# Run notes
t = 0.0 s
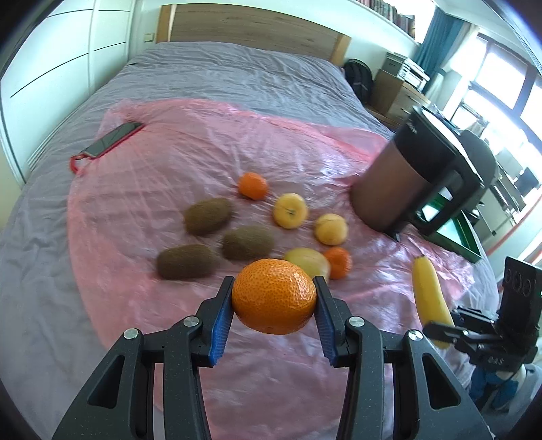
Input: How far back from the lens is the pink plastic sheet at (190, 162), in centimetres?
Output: ~31.8 cm.
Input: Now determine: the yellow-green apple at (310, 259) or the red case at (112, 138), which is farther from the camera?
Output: The red case.
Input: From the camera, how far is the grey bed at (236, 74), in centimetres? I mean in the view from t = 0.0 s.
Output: ~76.9 cm.
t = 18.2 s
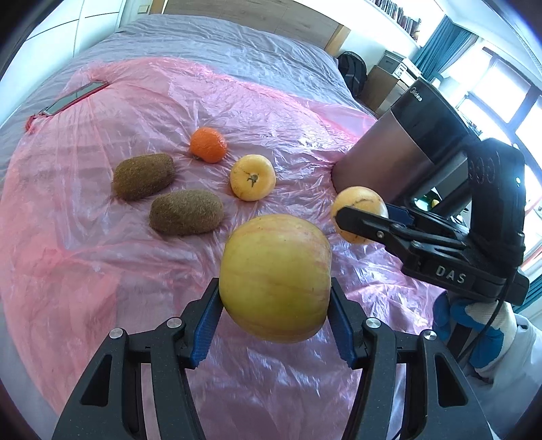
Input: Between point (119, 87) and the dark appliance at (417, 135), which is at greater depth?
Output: Point (119, 87).
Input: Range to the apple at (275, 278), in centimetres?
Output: ~8.0 cm.
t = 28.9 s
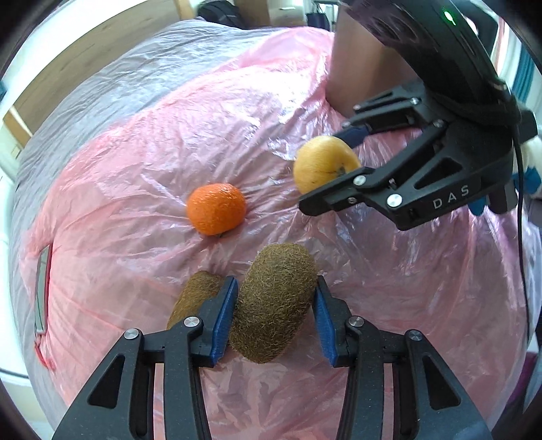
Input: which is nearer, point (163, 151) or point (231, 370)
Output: Point (231, 370).
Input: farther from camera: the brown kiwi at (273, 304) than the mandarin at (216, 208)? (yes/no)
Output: No.
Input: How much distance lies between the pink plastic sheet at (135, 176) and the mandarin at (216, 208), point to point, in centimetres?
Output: ~12.2 cm.
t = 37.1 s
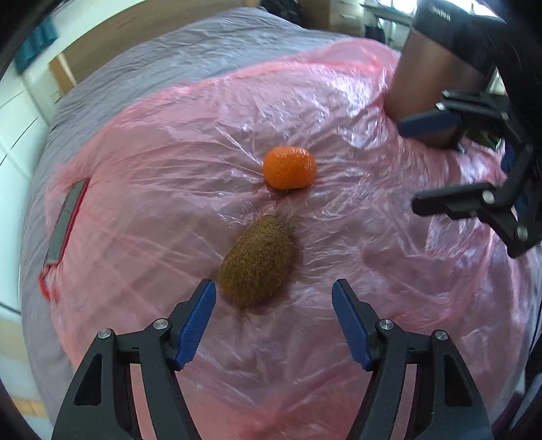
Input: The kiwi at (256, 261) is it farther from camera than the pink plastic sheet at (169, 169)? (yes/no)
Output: No.
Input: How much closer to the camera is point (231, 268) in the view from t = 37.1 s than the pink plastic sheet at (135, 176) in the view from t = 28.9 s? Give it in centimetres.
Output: 5.0 cm.
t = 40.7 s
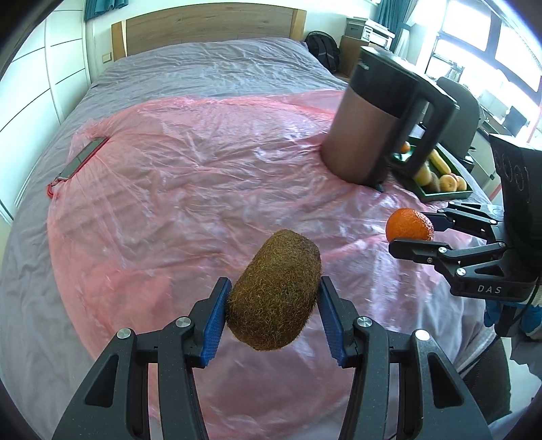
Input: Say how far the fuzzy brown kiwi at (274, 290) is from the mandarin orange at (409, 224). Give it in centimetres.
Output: ~12.9 cm.
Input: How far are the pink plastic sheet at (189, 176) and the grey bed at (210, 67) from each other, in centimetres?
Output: ~82.1 cm.
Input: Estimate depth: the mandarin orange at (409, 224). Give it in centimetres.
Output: ~14.7 cm.
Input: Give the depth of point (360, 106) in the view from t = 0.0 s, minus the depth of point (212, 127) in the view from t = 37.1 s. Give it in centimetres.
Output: 89.4 cm.
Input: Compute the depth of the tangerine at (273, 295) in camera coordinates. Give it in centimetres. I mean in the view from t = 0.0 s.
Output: ~8.9 cm.
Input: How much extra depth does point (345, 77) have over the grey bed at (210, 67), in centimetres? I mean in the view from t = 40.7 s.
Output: ~66.3 cm.
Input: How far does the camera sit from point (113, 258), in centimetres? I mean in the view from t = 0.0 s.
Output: ~20.1 cm.
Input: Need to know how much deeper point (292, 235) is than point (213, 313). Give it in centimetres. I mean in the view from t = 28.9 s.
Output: ~7.3 cm.
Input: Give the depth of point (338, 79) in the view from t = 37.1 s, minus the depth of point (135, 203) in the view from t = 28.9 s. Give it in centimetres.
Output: 9.8 cm.
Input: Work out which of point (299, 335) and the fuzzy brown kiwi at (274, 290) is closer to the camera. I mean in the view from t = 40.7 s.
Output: The fuzzy brown kiwi at (274, 290).
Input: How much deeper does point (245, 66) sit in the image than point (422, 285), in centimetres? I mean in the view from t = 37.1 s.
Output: ~21.4 cm.
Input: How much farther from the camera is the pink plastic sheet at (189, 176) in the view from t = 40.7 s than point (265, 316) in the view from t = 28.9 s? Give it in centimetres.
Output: 19.5 cm.
